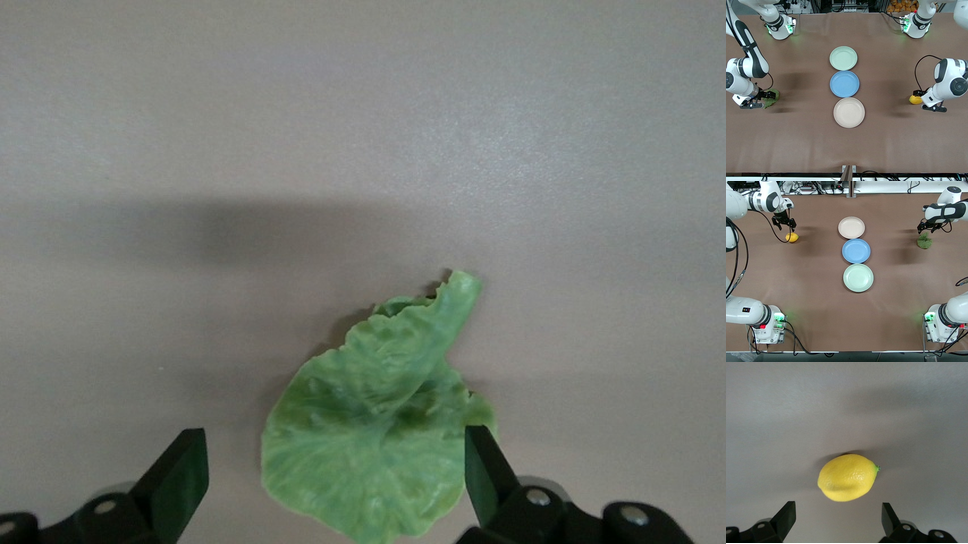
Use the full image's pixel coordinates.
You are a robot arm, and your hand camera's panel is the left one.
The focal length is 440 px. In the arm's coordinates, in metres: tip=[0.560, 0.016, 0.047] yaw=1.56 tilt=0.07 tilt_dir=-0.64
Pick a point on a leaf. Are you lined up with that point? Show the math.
Leaf: pixel (374, 436)
Going straight down, the gripper lands at: (345, 386)
Offset right in the picture ≈ 0.013 m
Offset up in the picture ≈ -0.027 m
Picture right, in the arm's axes = (cos(yaw), sin(yaw)) = (cos(1.56), sin(1.56)) = (0.011, 1.000)
Picture up, in the arm's axes = (-sin(yaw), cos(yaw)) = (-1.000, 0.011)
Move = offset right · picture right + offset up · picture up = 0.013 · (0.011, 1.000) + (-0.027) · (-1.000, 0.011) = (0.027, 0.013) m
Target = tip + move = (0.560, 0.016) + (0.027, 0.013) = (0.587, 0.029) m
Length of the move = √(0.027² + 0.013²) = 0.030 m
Lined up (within 0.02 m)? 0.030 ≥ 0.02, so no
